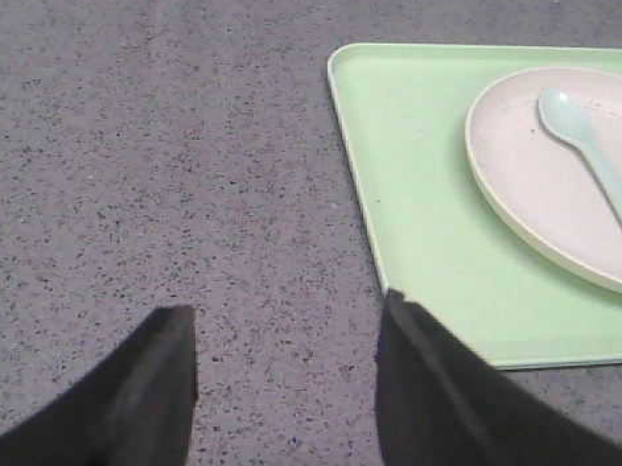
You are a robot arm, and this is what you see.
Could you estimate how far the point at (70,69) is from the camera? about 43.6 cm
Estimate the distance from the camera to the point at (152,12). about 49.3 cm
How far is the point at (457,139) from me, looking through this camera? about 44.6 cm
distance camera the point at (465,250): about 38.3 cm
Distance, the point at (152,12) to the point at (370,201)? about 24.1 cm
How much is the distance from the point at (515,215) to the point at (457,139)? about 7.3 cm
